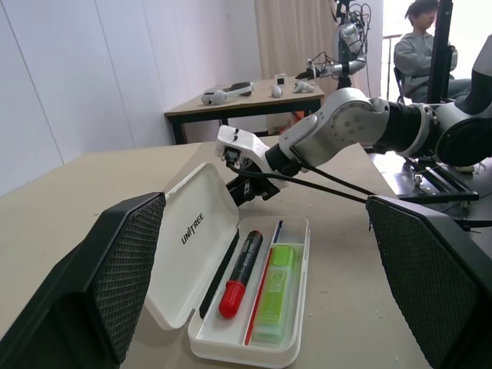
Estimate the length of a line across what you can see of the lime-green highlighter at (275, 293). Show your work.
Real span ~ 2.2 cm
Endpoints: (262, 291), (289, 296)
Apparent span = sqrt((289 - 262)**2 + (296 - 291)**2) = 27 px
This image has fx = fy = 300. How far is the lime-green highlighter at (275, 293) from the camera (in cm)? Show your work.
Depth = focal length * real span / apparent span = 300 * 2.2 / 27 = 24.4 cm
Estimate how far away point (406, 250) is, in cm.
7.8
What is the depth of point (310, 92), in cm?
120.8
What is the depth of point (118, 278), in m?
0.068
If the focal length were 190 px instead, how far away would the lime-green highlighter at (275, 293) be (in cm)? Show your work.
Depth = focal length * real span / apparent span = 190 * 2.2 / 27 = 15.5 cm
